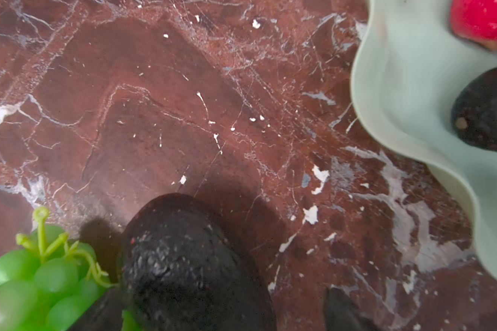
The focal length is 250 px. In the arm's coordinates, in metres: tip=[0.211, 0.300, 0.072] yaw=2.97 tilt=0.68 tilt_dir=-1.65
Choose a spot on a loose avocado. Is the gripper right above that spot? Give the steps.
Loose avocado: pixel (196, 278)
Going straight down, the gripper lands at: (218, 289)
Offset right in the picture ≈ -0.009 m
Offset up in the picture ≈ 0.005 m
Picture right, in the arm's axes = (cos(yaw), sin(yaw)) = (cos(2.97), sin(2.97)) = (-0.985, 0.171)
Picture up, in the arm's axes = (-sin(yaw), cos(yaw)) = (-0.171, -0.985)
Move = offset right * picture right + offset up * picture up = -0.009 * (-0.985, 0.171) + 0.005 * (-0.171, -0.985) = (0.008, -0.006) m
Target = tip + move = (0.211, 0.300) + (0.008, -0.006) = (0.219, 0.294) m
Distance to move = sqrt(0.008^2 + (-0.006)^2) = 0.010 m
Lined up (within 0.02 m)? 0.010 < 0.02, so yes
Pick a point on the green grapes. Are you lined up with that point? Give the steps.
Green grapes: pixel (24, 301)
Going straight down, the gripper lands at: (218, 289)
Offset right in the picture ≈ -0.078 m
Offset up in the picture ≈ -0.003 m
Picture right, in the arm's axes = (cos(yaw), sin(yaw)) = (cos(2.97), sin(2.97)) = (-0.985, 0.171)
Picture up, in the arm's axes = (-sin(yaw), cos(yaw)) = (-0.171, -0.985)
Move = offset right * picture right + offset up * picture up = -0.078 * (-0.985, 0.171) + (-0.003) * (-0.171, -0.985) = (0.077, -0.010) m
Target = tip + move = (0.211, 0.300) + (0.077, -0.010) = (0.288, 0.290) m
Distance to move = sqrt(0.077^2 + (-0.010)^2) = 0.078 m
Lined up (within 0.02 m)? 0.078 >= 0.02, so no
